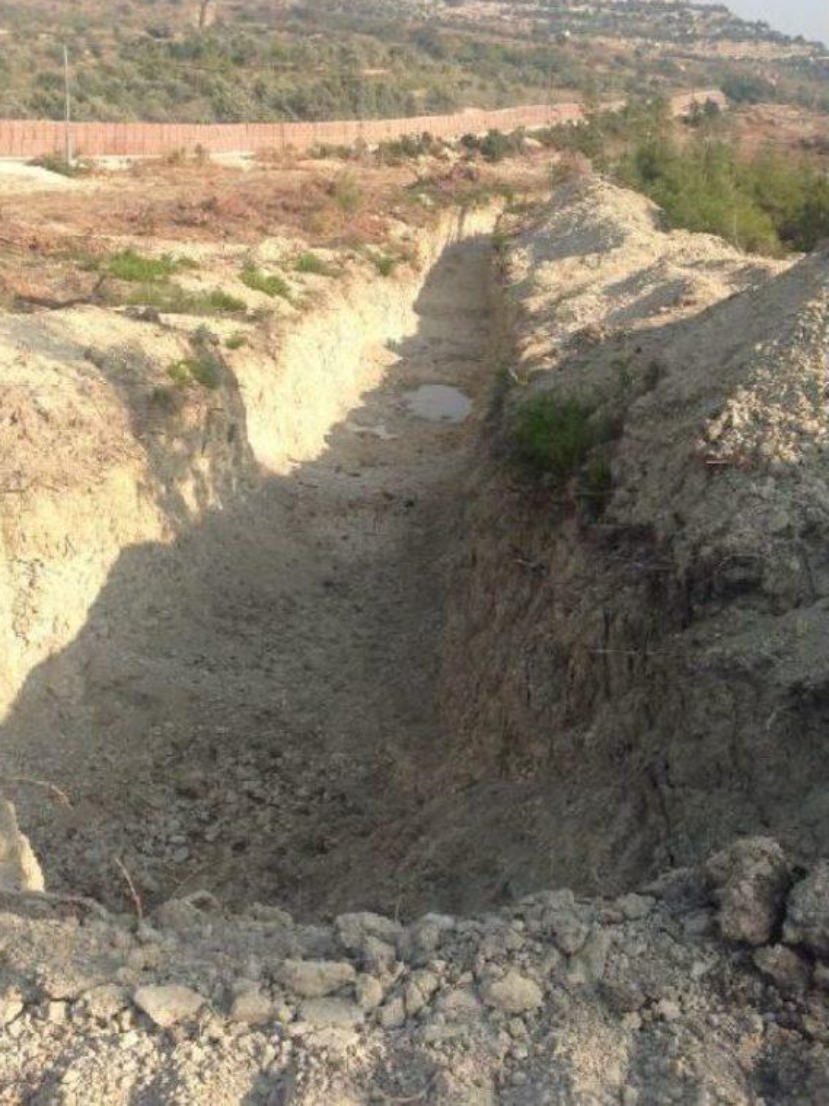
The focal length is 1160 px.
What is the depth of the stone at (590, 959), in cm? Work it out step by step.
Edges: (597, 927), (580, 984)
True span ≈ 22.5 cm
Span in the image = sqrt((597 - 580)^2 + (984 - 927)^2) = 59 px
Distance = focal length * true span / span in the image = 1160 * 22.5 / 59 = 442.4 cm
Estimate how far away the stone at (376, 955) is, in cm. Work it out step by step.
Edges: (377, 937), (377, 975)
True span ≈ 14.7 cm
Span in the image = 975 - 937 = 38 px
Distance = focal length * true span / span in the image = 1160 * 14.7 / 38 = 448.7 cm
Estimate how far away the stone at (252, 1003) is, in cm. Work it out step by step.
Edges: (229, 1005), (274, 1005)
True span ≈ 16.1 cm
Span in the image = 274 - 229 = 45 px
Distance = focal length * true span / span in the image = 1160 * 16.1 / 45 = 415.0 cm
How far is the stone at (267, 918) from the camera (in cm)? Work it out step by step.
Edges: (247, 907), (292, 928)
True span ≈ 24.9 cm
Span in the image = sqrt((292 - 247)^2 + (928 - 907)^2) = 50 px
Distance = focal length * true span / span in the image = 1160 * 24.9 / 50 = 577.7 cm
